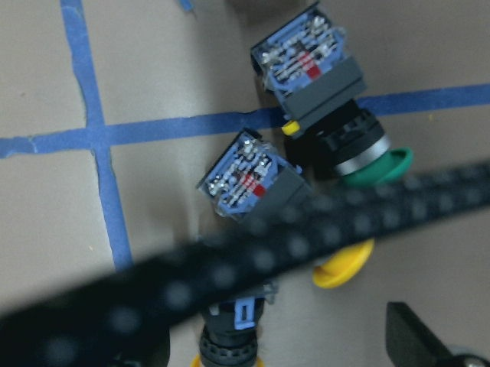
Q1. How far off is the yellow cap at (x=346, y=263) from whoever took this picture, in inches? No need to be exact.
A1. 6 in or so.

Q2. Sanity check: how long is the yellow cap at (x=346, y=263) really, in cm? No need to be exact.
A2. 3 cm end to end.

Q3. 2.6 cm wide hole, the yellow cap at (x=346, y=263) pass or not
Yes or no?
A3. Yes

